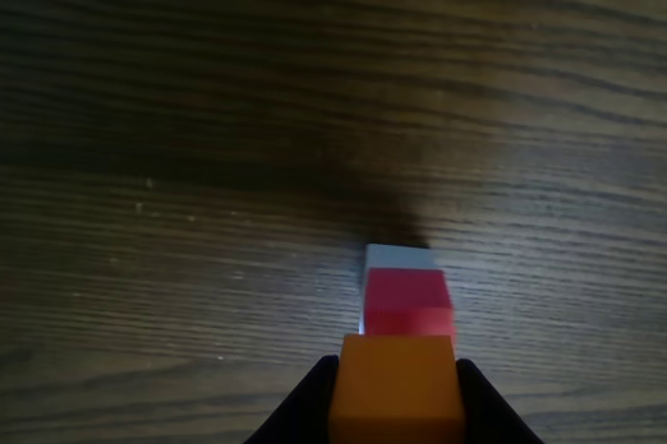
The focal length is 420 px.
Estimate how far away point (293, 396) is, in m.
0.081
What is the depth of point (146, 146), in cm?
15.2
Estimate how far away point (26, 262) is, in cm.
16.6
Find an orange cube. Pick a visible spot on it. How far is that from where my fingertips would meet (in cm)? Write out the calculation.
Where the fingertips would meet: at (391, 384), depth: about 9.6 cm
Orange cube: at (395, 410), depth: about 7.7 cm
Ahead = object depth - fingertip depth = 7.7 - 9.6 = -1.9 cm
Right of the fingertips: about 0.1 cm
Down from the fingertips: about -0.2 cm
Total distance = sqrt(ahead^2 + right^2 + down^2) = sqrt((-1.9)^2 + 0.1^2 + (-0.2)^2) = 1.9 cm
